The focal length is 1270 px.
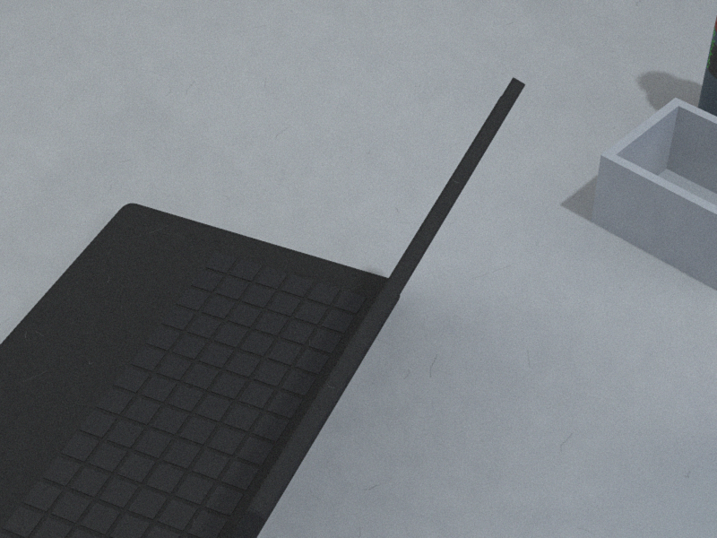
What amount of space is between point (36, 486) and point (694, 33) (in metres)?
0.663

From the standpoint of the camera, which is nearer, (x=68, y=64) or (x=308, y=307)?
(x=308, y=307)

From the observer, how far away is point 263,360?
0.787m

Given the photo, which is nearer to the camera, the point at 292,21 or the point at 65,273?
the point at 65,273

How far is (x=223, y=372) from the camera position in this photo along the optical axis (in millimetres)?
781

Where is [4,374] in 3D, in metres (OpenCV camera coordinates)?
(-0.218, 0.065, 0.782)

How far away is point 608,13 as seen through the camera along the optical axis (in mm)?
1092

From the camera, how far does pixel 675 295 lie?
841 mm

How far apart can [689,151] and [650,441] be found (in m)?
0.251

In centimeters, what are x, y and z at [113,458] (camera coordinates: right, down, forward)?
(-14.1, 10.9, 73.2)

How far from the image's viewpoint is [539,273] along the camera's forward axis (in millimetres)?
858

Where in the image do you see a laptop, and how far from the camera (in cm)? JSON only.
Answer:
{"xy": [186, 373], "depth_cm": 78.1}

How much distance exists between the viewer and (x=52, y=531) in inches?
27.41

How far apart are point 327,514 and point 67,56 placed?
0.514 m

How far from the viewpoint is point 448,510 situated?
718mm

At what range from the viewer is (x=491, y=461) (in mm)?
743

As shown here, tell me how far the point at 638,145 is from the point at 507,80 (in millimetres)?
177

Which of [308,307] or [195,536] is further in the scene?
[308,307]
